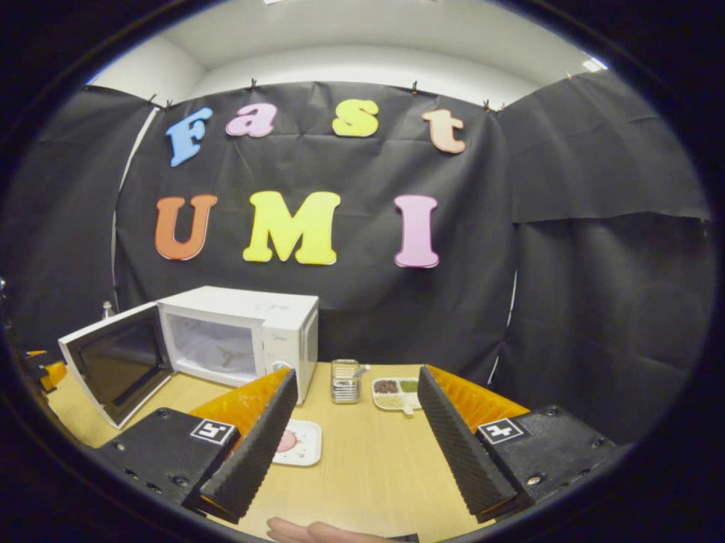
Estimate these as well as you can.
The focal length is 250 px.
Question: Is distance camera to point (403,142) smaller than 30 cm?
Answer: No.

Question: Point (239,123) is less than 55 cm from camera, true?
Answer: No.

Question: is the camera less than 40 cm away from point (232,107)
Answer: No.

